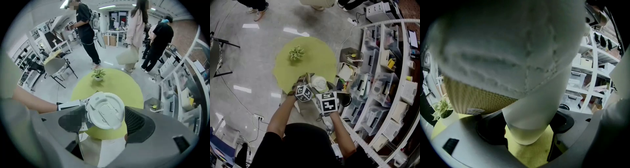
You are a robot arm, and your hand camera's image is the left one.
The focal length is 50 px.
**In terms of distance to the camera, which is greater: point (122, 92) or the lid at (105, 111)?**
That's point (122, 92).

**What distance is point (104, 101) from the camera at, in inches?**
About 4.1 in from the camera.

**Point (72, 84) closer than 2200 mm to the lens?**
Yep.

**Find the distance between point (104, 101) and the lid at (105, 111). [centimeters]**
~2.0 cm

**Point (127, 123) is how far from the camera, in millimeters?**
70 mm or so.

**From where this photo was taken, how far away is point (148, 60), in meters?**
Approximately 0.977 m.

